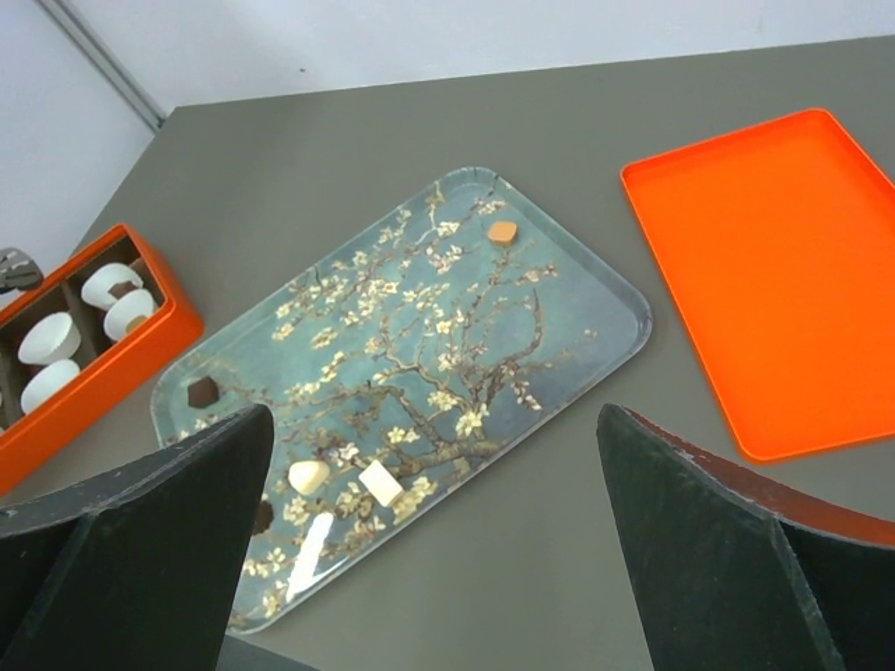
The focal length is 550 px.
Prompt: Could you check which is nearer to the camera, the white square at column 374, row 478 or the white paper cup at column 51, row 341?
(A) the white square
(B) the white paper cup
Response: (A) the white square

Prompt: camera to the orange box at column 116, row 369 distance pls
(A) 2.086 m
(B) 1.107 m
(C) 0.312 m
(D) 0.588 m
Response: (D) 0.588 m

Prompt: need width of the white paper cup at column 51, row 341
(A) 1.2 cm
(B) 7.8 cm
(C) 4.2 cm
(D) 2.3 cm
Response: (B) 7.8 cm

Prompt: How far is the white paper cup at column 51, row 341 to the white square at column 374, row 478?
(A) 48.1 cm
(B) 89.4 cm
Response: (A) 48.1 cm

